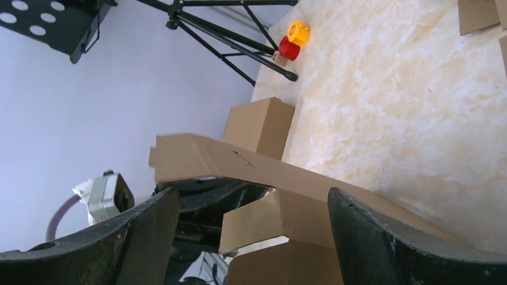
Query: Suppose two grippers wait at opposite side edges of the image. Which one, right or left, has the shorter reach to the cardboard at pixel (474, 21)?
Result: right
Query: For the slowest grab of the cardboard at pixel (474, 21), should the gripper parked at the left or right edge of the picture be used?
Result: left
